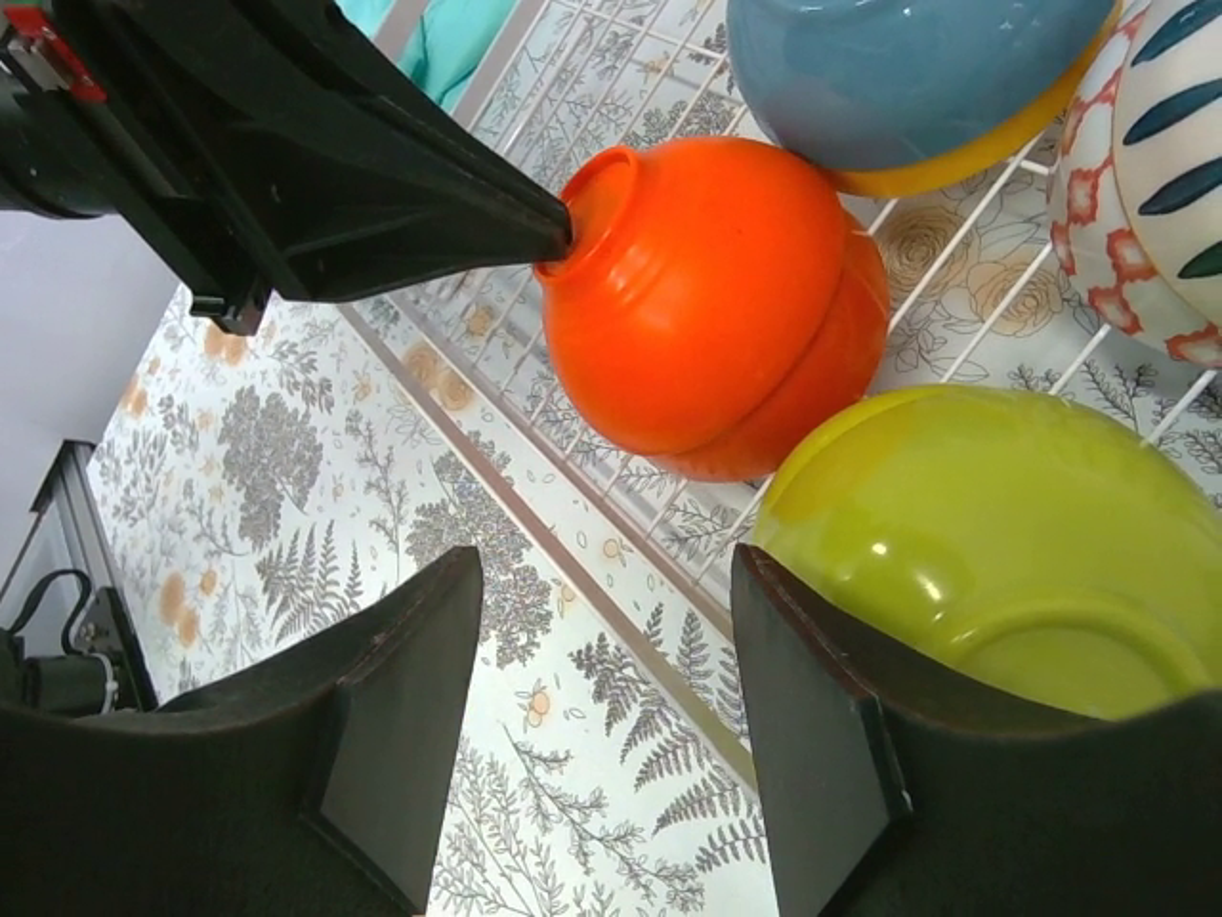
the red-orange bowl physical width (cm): 10.8
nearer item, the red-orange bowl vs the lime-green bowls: lime-green bowls
